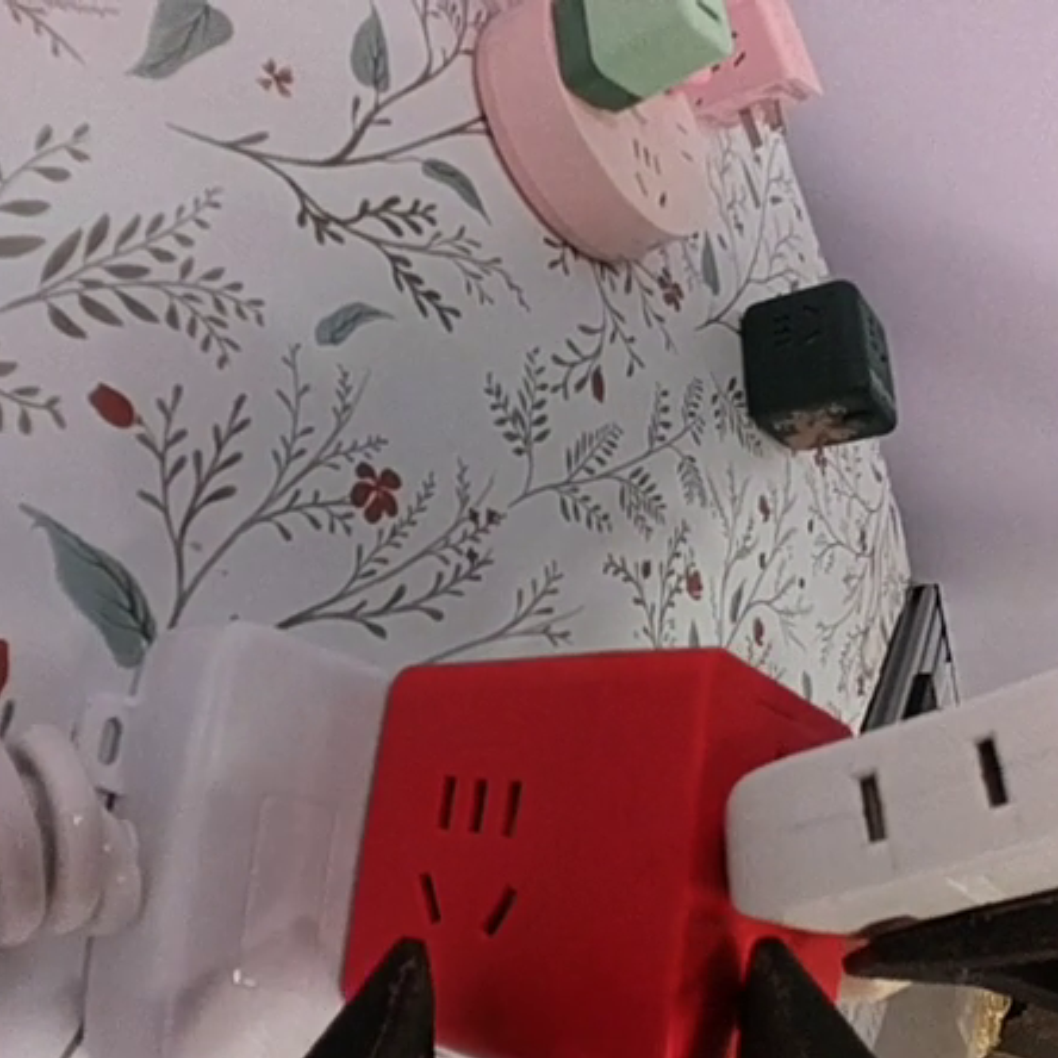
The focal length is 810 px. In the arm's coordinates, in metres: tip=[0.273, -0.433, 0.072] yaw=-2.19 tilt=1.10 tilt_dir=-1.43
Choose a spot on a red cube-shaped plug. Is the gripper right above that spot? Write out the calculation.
Red cube-shaped plug: pixel (546, 868)
Where the gripper would land: (589, 981)
Gap right in the picture ≈ -0.002 m
Gap up in the picture ≈ 0.015 m
Picture right, in the arm's axes = (cos(yaw), sin(yaw)) = (cos(-2.19), sin(-2.19)) = (-0.580, -0.814)
Picture up, in the arm's axes = (-sin(yaw), cos(yaw)) = (0.814, -0.580)
Move = gap right * picture right + gap up * picture up = -0.002 * (-0.580, -0.814) + 0.015 * (0.814, -0.580) = (0.013, -0.007) m
Target = tip + move = (0.273, -0.433) + (0.013, -0.007) = (0.286, -0.440) m
Length of the move = sqrt(0.013^2 + (-0.007)^2) = 0.015 m
Lined up (within 0.02 m)? 0.015 < 0.02, so yes
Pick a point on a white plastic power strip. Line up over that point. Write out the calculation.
White plastic power strip: pixel (227, 880)
Where the gripper would land: (589, 981)
Gap right in the picture ≈ -0.024 m
Gap up in the picture ≈ 0.010 m
Picture right, in the arm's axes = (cos(yaw), sin(yaw)) = (cos(-2.19), sin(-2.19)) = (-0.580, -0.814)
Picture up, in the arm's axes = (-sin(yaw), cos(yaw)) = (0.814, -0.580)
Move = gap right * picture right + gap up * picture up = -0.024 * (-0.580, -0.814) + 0.010 * (0.814, -0.580) = (0.022, 0.014) m
Target = tip + move = (0.273, -0.433) + (0.022, 0.014) = (0.295, -0.419) m
Length of the move = sqrt(0.022^2 + 0.014^2) = 0.026 m
Already lined up (within 0.02 m)? 0.026 >= 0.02, so no
